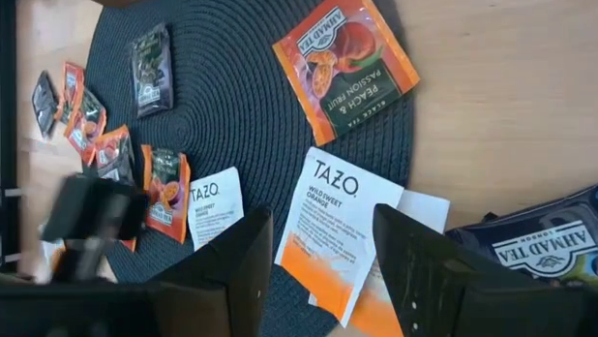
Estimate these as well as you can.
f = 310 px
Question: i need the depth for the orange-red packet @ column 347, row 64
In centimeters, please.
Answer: It's roughly 16.7 centimeters from the lens.

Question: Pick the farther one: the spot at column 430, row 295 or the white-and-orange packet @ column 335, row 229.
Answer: The white-and-orange packet @ column 335, row 229.

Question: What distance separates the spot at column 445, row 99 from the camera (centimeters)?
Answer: Estimated at 14.4 centimeters.

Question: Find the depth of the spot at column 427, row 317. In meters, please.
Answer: Its depth is about 0.075 meters.

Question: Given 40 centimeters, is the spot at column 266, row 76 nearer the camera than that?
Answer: Yes.

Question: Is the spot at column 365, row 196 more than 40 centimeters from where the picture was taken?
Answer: No.

